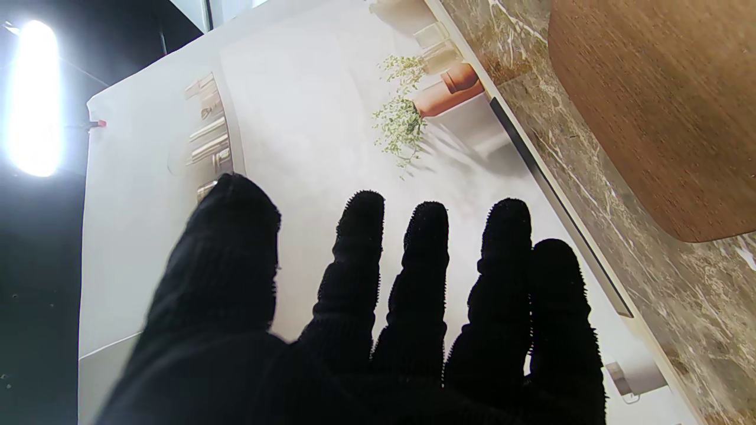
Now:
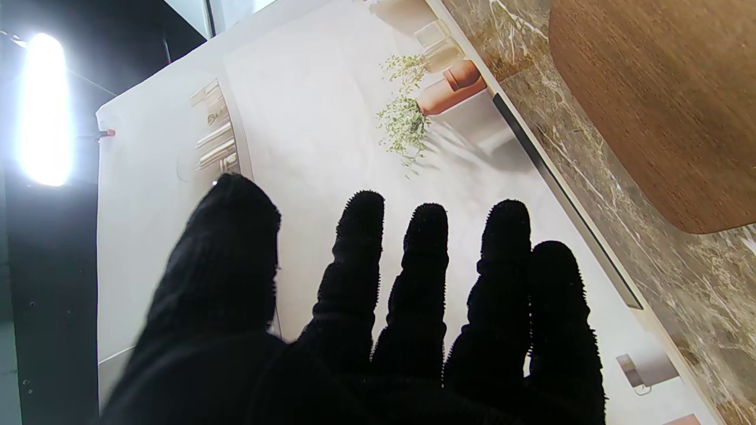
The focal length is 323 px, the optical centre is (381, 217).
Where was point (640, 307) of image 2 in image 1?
[630, 315]
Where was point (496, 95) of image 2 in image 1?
[493, 99]
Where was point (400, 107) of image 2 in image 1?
[396, 108]
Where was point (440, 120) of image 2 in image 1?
[436, 122]
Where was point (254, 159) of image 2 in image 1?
[246, 155]
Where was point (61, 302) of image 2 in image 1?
[45, 295]
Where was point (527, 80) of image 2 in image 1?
[525, 84]
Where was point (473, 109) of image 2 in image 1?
[470, 112]
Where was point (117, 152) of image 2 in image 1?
[107, 143]
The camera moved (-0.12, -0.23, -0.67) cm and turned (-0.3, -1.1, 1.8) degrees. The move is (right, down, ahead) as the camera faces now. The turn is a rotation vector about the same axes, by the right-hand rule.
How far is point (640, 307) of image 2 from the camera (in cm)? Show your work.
Match in image 1: (630, 315)
Lens distortion: small
Corrected for the turn = (630, 315) rotated by (0.3, 1.1, -1.8) degrees = (643, 307)
Shift in x = 643 - 640 = 3 px, too small to triangulate
Estimated depth ~ 46.5 cm
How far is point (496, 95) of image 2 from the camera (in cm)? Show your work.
Match in image 1: (493, 99)
Lens distortion: small
Corrected for the turn = (493, 99) rotated by (0.3, 1.1, -1.8) degrees = (496, 93)
Shift in y = 93 - 95 = -2 px, too small to triangulate
Estimated depth ~ 68.2 cm
